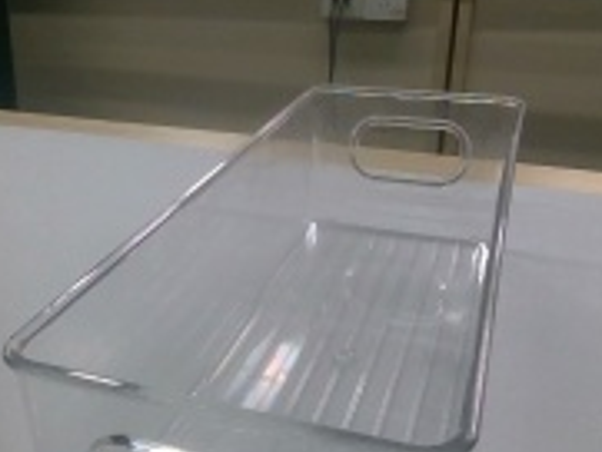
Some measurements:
(1) how far away is point [314, 171] from the camera in this shot
Give it in cm. Just the number.
Solution: 37.5
(2) please estimate depth for point [231, 373]
Give it in cm. Just the number.
Solution: 26.7
(3) For this image, is point [8, 433] less than 57cm away from the camera? (yes/no)
Solution: yes
(4) From this vantage point, how far off is point [128, 254]? Give it in cm. Just the number.
Solution: 19.4
(5) Which is closest to the camera between point [141, 304] and point [487, 144]?
Solution: point [141, 304]
